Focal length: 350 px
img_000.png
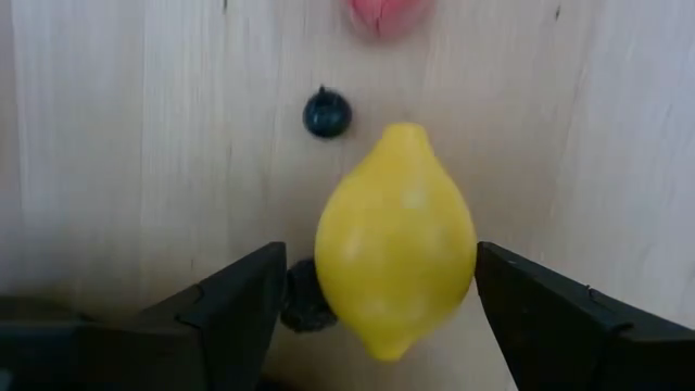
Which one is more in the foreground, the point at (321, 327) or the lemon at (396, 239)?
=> lemon at (396, 239)
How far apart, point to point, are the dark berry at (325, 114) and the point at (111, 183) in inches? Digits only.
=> 3.3
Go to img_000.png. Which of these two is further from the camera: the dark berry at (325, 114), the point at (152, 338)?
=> dark berry at (325, 114)
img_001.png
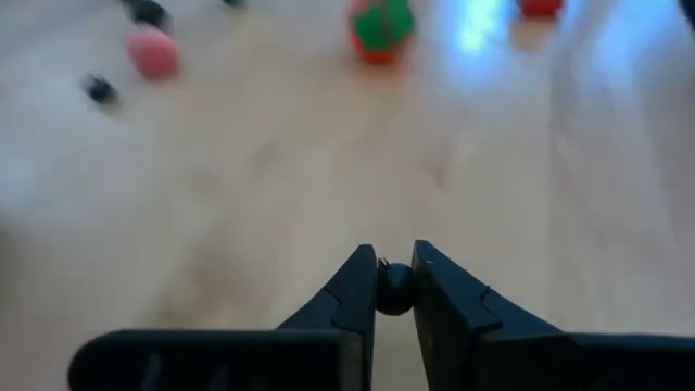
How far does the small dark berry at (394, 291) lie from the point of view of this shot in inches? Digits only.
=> 3.6
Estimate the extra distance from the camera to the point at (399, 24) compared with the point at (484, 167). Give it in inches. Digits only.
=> 1.3
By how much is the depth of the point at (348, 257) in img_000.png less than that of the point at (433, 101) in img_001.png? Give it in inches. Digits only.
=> 4.9
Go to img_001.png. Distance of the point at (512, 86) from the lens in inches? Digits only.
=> 9.0
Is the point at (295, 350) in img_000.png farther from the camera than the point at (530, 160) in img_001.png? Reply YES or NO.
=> NO
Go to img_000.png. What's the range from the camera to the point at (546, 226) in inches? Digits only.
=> 4.5
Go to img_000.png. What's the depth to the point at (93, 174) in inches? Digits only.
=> 5.0
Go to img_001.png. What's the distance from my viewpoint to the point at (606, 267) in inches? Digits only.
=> 5.8
